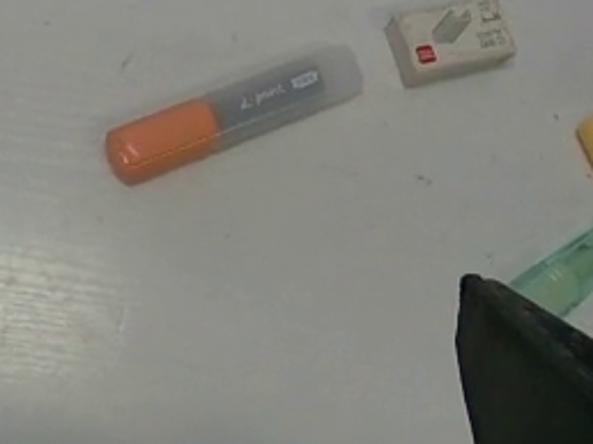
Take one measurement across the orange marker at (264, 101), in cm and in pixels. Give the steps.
True span ≈ 12.0 cm
Edge pixels: (109, 162), (357, 65)
Span in pixels = √((357 - 109)² + (162 - 65)²) = 266 px
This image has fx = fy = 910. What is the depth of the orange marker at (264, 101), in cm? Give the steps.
Depth = focal length · true span / span in pixels = 910 · 12.0 / 266 = 41.1 cm
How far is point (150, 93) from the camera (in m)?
0.392
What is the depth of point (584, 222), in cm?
42.2
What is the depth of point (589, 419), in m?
0.092
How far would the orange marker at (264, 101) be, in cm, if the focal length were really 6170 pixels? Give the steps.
Depth = focal length · true span / span in pixels = 6170 · 12.0 / 266 = 278.3 cm
